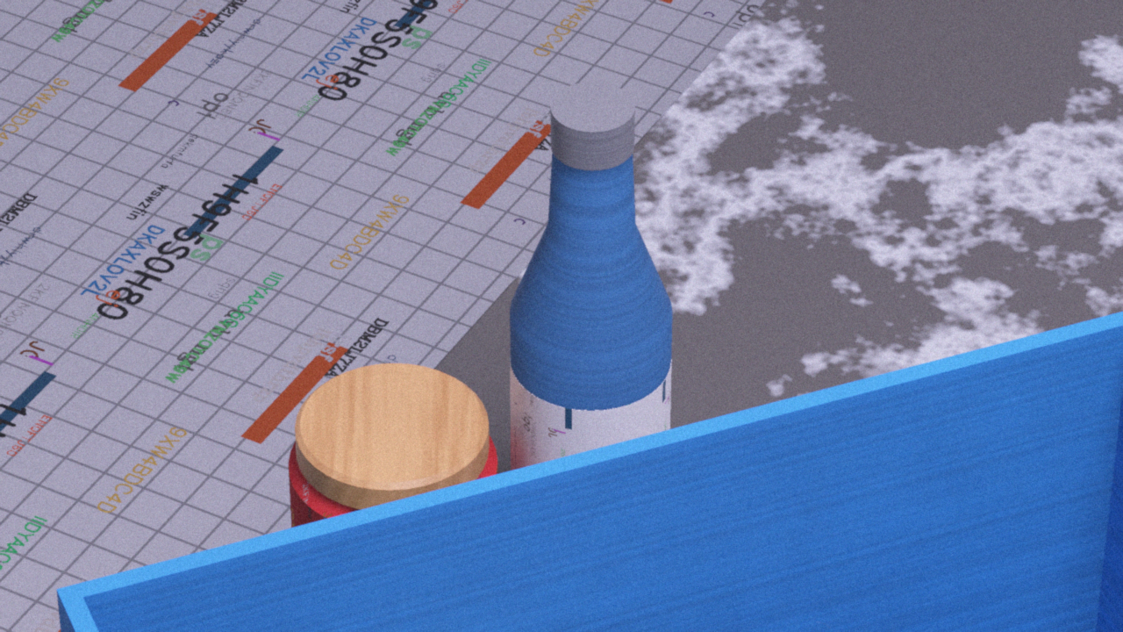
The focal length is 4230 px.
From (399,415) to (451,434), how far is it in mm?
22

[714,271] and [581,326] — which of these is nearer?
[581,326]

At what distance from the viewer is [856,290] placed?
1791mm

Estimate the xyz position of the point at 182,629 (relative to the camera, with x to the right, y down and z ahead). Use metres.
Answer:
(-0.120, 0.100, 1.345)

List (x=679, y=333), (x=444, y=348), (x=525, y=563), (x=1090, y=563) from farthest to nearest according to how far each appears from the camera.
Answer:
(x=444, y=348) → (x=679, y=333) → (x=1090, y=563) → (x=525, y=563)

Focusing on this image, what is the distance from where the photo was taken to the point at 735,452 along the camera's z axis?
139.1 cm

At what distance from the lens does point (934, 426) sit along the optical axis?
142.0 cm

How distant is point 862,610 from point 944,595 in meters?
0.032

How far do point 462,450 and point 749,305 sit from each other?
25.2cm

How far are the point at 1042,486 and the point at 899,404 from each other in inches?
3.14

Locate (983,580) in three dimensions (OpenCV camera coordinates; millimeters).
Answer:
(147, 92, 1476)

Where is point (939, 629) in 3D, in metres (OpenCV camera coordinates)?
(0.132, 0.110, 1.483)

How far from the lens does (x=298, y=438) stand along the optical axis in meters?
1.572

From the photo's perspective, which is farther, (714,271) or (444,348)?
(444,348)

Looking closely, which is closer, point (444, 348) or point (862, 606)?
point (862, 606)

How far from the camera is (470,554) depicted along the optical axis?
1.373 metres

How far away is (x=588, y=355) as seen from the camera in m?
1.537

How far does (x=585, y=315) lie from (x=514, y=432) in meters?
0.074

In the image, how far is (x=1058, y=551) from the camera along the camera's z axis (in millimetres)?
1482

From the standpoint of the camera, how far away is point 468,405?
1585mm

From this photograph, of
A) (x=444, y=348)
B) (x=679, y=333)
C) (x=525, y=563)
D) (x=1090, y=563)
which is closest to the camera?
(x=525, y=563)

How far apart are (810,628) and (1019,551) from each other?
80mm

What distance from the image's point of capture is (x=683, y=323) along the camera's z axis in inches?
69.82
